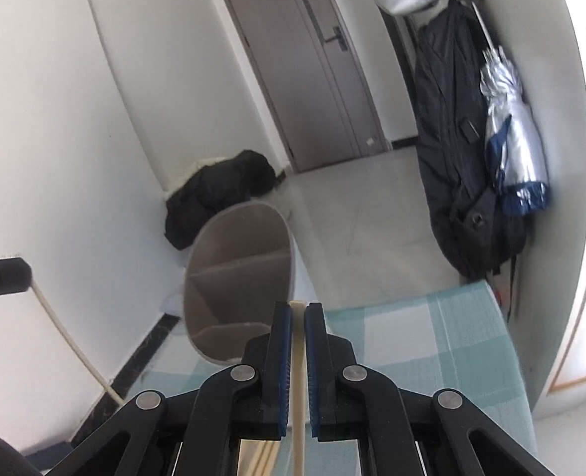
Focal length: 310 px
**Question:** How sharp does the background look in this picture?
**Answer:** The background looks somewhat soft and lacks fine detail.

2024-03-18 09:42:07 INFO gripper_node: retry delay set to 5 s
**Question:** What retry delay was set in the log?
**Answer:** 5 s

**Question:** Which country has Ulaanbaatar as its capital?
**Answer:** Mongolia

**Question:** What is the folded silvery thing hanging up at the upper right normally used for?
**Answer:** Keeping off rain or sun

**Question:** Please verify whether the lens is less than 40cm from the holder at (240, 279). (yes/no)
**Answer:** yes

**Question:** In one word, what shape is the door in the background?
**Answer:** Rectangular

